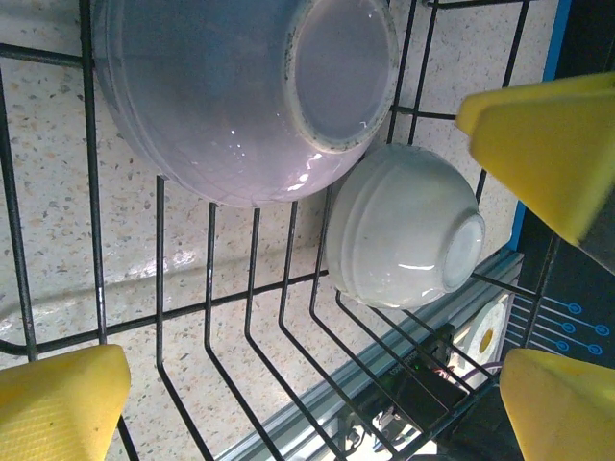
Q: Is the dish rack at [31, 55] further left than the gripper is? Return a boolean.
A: True
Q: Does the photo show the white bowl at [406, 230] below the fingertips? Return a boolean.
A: False
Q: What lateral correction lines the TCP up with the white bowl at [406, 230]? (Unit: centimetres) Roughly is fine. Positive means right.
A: 5
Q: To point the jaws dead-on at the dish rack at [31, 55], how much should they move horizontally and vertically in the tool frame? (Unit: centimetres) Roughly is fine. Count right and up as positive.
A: -10, 7
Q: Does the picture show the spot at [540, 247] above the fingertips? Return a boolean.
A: True
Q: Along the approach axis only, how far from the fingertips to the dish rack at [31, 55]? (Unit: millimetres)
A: 76
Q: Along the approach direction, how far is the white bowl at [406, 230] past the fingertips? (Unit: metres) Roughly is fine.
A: 0.13
